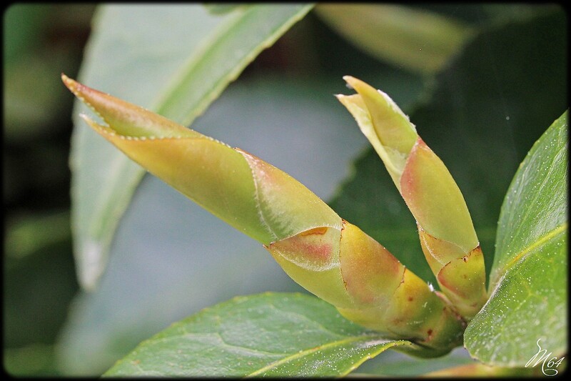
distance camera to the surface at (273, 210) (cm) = 7
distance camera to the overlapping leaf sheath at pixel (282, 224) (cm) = 7
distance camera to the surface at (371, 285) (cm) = 7
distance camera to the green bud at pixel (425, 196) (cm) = 7
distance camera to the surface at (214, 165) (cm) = 6
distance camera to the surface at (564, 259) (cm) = 7
